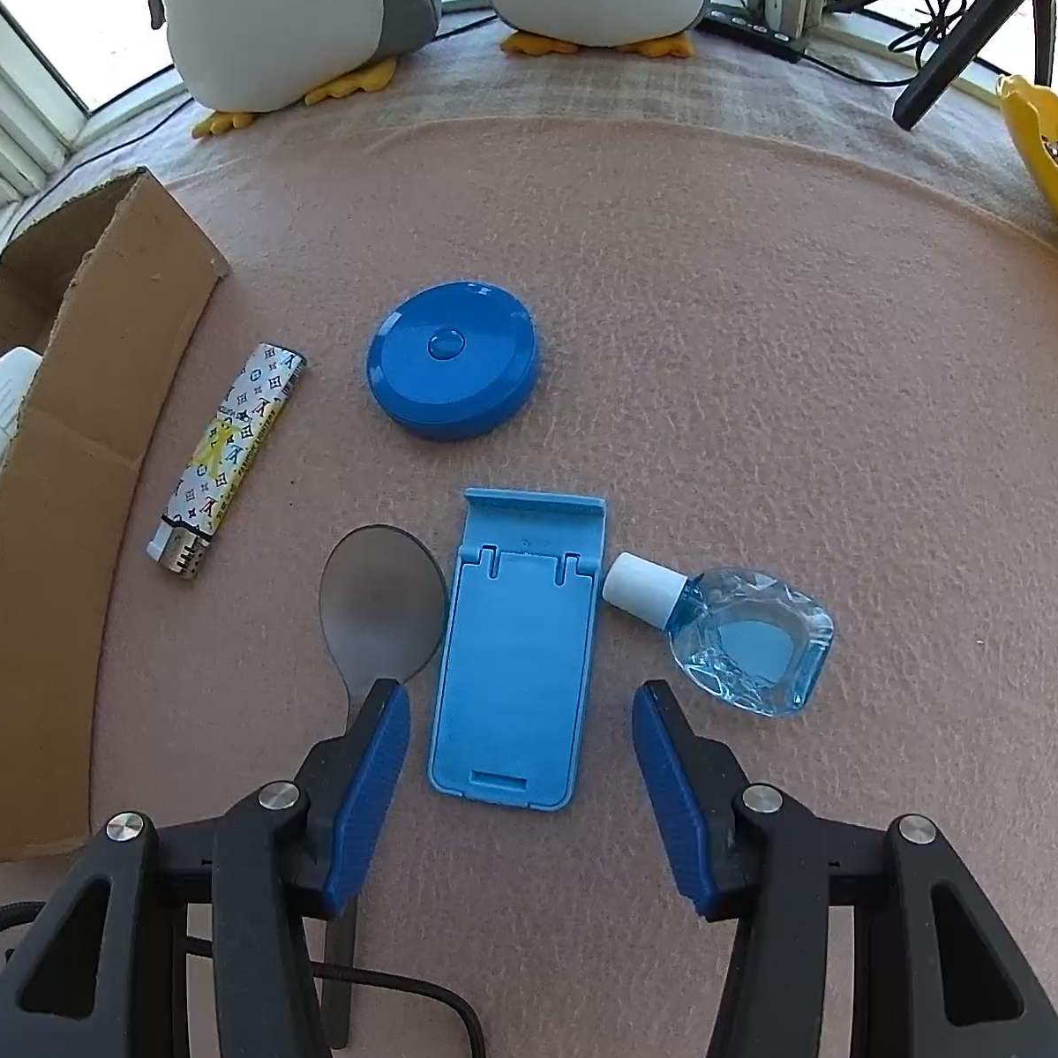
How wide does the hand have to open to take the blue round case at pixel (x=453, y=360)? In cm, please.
4.8
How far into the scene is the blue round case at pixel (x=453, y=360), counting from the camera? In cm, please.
14.1
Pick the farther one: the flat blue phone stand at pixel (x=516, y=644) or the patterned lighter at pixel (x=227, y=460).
patterned lighter
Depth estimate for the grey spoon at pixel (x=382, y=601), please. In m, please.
0.137
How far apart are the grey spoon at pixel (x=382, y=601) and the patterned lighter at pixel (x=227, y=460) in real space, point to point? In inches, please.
2.8
